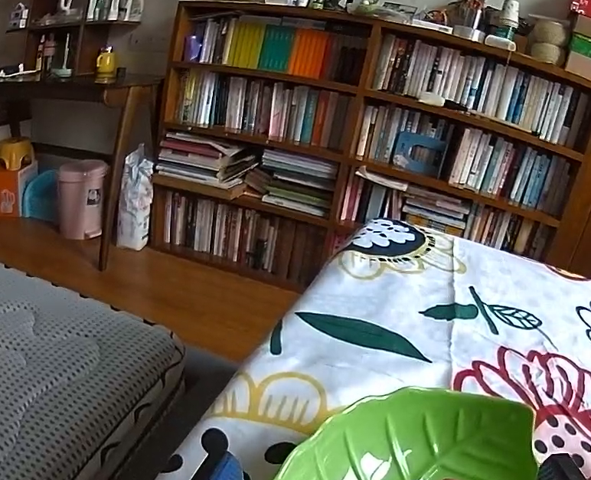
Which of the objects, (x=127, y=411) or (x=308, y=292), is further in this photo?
(x=127, y=411)

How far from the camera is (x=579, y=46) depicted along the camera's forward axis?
1298mm

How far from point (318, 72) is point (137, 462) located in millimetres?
1423

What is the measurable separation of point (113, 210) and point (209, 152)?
459mm

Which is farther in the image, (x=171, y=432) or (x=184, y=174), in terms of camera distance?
(x=184, y=174)

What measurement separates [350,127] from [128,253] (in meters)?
1.083

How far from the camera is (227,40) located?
1765 mm

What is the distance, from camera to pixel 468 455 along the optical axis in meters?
0.240

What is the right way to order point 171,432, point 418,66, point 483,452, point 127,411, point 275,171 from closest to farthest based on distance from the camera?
point 483,452 < point 127,411 < point 171,432 < point 418,66 < point 275,171

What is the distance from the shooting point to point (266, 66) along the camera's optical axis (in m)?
1.741

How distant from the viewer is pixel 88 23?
188.5 cm

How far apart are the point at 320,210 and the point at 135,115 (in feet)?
3.025

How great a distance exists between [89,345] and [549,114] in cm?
151.7

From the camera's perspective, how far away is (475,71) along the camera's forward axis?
1475 mm

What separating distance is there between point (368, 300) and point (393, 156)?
1.321 m

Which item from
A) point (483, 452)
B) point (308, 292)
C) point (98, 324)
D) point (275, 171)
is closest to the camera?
point (483, 452)

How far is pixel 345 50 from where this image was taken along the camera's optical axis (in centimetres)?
161.7

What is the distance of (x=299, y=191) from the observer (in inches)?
70.60

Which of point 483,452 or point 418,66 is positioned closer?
point 483,452

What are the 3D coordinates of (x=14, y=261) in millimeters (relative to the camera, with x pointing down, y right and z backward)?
(30, -1252, -1821)

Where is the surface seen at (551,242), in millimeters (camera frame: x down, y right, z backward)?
(-19, 898, -1500)

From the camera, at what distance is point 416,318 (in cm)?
40.1

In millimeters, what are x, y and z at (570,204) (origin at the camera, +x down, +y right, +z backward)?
(-154, 919, -1410)
